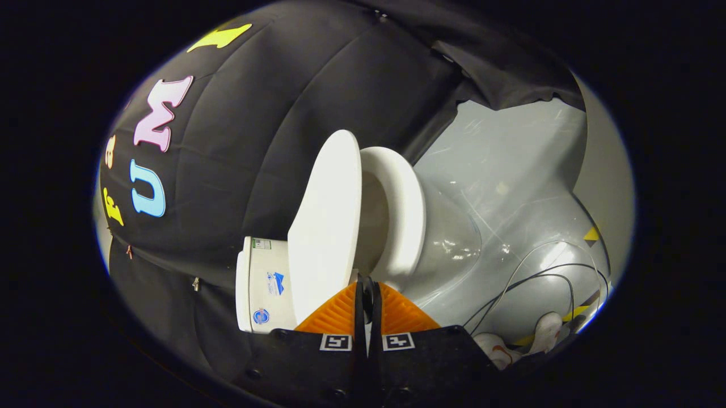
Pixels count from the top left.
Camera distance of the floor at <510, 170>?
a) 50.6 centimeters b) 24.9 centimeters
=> a
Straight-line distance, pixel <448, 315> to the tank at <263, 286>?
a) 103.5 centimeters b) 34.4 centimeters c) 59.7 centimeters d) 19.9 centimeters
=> c
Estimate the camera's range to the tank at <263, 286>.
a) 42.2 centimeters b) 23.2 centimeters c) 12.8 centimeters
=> a
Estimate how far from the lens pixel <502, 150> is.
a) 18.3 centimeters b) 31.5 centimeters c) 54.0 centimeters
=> c
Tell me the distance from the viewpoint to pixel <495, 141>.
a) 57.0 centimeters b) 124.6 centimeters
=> a
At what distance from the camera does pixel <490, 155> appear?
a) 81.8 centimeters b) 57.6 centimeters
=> b
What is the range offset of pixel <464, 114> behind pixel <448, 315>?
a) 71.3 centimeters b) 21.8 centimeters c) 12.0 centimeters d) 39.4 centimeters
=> b
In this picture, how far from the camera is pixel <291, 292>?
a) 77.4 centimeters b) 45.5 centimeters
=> b
